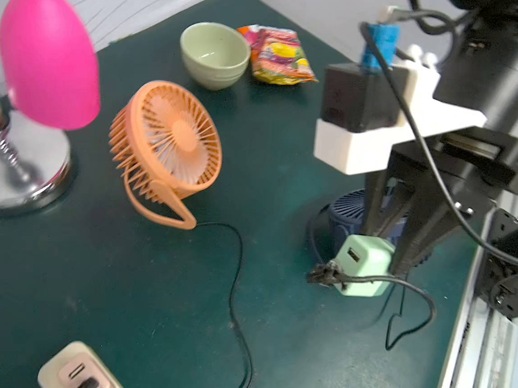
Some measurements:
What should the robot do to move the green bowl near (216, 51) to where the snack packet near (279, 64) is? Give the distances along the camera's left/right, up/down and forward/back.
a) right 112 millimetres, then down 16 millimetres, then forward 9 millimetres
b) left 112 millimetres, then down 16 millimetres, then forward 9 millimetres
a
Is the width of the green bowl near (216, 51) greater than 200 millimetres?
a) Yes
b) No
b
